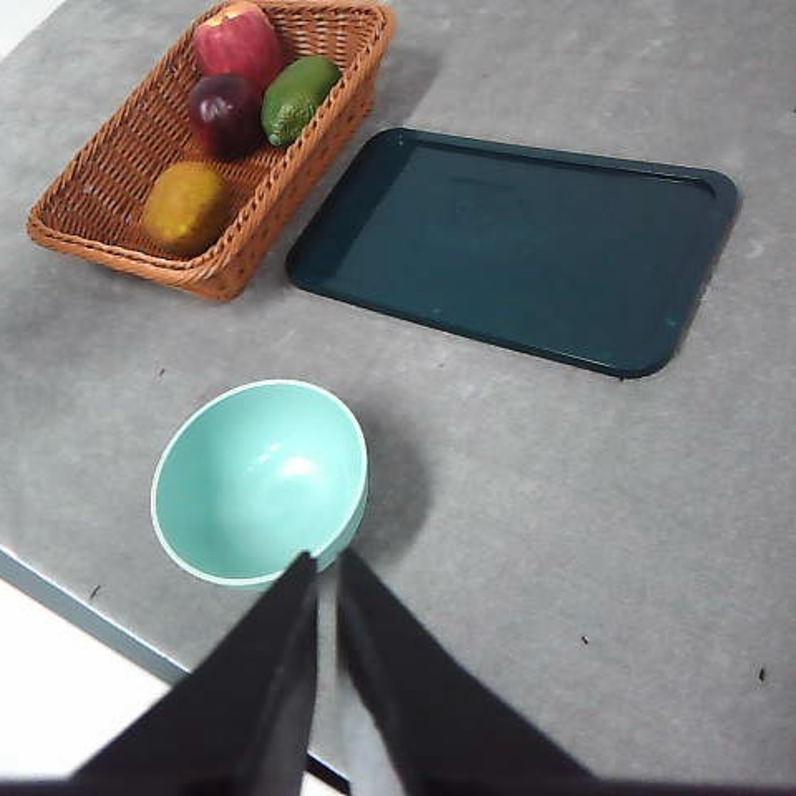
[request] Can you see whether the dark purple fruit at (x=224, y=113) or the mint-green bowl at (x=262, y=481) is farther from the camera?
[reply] dark purple fruit
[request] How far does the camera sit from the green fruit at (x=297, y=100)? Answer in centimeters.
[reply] 55.8
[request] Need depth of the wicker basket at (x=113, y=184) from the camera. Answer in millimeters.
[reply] 605
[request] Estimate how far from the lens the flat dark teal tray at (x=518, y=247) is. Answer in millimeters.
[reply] 491
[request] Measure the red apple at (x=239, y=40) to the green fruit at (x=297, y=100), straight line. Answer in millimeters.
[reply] 85
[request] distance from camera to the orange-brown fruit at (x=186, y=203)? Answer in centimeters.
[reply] 53.2
